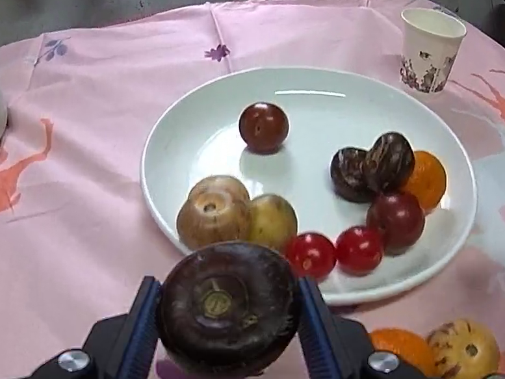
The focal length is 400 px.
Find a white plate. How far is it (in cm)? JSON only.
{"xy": [357, 97], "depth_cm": 36.4}
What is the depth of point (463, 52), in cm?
45.9
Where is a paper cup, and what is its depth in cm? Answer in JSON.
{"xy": [432, 50], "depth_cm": 34.5}
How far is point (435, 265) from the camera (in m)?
0.210
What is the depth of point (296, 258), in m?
0.226
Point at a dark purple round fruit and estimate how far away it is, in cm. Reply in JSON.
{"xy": [229, 314], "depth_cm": 10.2}
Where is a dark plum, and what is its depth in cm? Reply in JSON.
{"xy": [263, 126], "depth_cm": 31.2}
